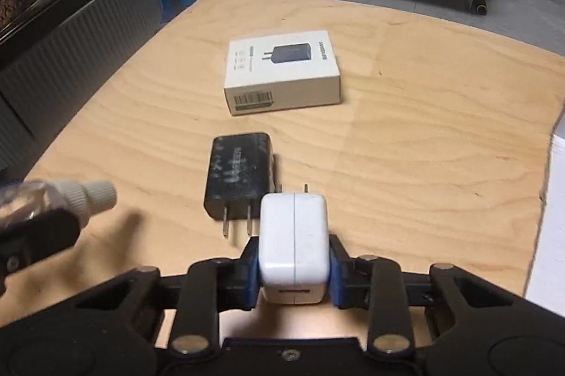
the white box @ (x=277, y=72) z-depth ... 8.6in
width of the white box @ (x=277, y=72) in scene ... 2.9in
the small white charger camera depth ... 4.7in
